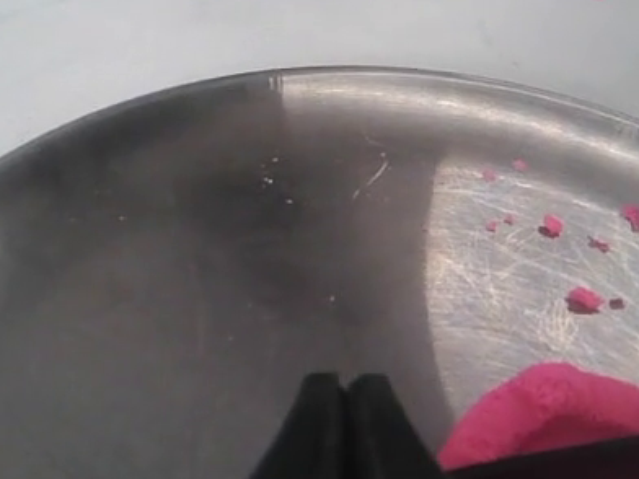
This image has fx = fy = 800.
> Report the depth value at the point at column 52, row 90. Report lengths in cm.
Approx. 25.1 centimeters
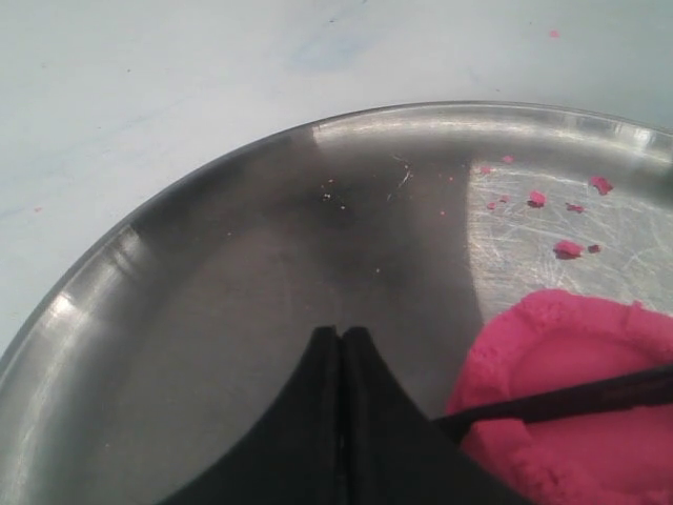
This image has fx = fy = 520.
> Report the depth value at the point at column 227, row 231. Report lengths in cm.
Approx. 19.2 centimeters
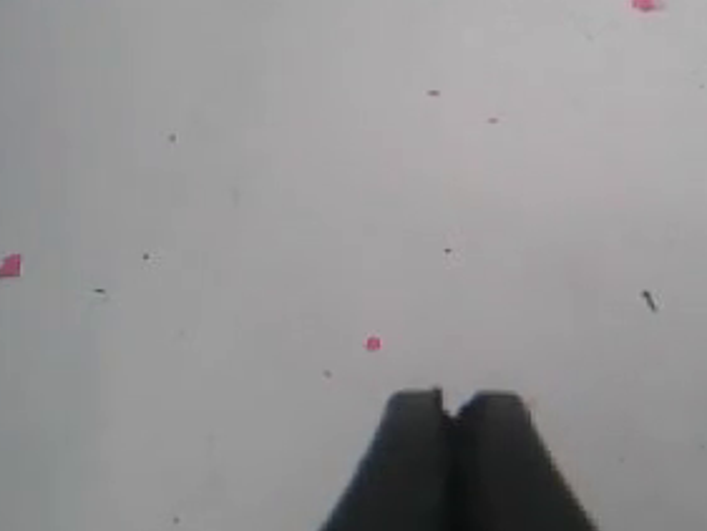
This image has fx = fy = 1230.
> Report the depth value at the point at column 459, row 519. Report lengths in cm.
Approx. 9.3 centimeters
